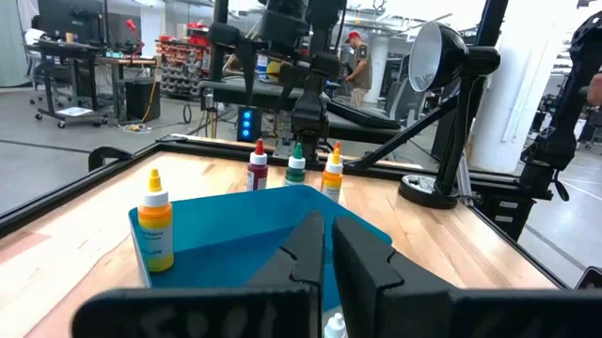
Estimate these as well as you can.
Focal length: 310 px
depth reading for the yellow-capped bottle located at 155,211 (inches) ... 13.5
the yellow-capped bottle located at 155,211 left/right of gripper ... left
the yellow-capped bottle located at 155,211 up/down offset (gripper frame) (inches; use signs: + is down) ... 4.1
